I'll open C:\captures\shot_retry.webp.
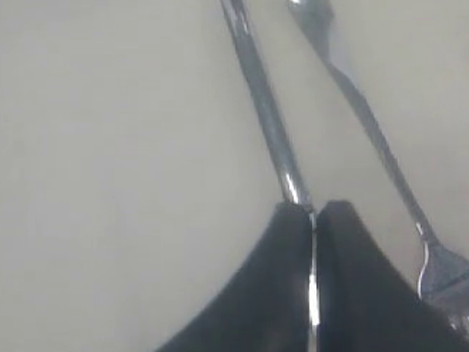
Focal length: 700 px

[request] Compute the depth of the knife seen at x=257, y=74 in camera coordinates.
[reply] 30.9 cm
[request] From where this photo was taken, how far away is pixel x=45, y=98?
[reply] 32.7 cm
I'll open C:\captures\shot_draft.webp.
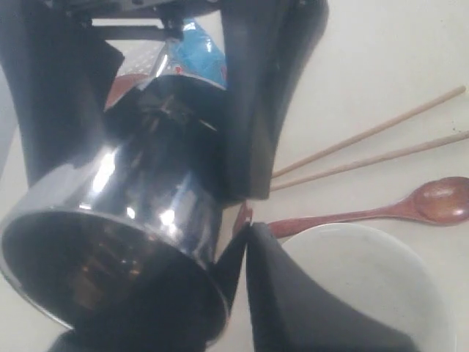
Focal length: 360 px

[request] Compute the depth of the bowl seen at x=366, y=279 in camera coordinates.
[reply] 27.9 cm
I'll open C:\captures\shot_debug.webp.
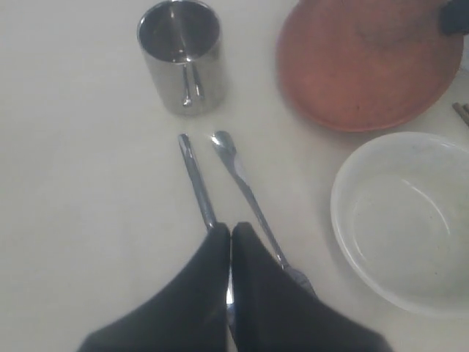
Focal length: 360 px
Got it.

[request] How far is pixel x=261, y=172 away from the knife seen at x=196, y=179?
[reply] 5.7 cm
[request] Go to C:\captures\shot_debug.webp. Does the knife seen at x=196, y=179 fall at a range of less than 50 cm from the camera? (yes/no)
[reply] Yes
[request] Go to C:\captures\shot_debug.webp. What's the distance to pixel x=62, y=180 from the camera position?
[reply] 32.2 cm
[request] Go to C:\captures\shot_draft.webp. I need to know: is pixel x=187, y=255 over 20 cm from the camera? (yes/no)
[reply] No
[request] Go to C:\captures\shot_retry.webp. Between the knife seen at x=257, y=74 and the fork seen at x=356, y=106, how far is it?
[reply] 4.6 cm
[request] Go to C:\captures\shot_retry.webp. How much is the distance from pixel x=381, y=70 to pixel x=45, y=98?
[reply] 15.2 cm
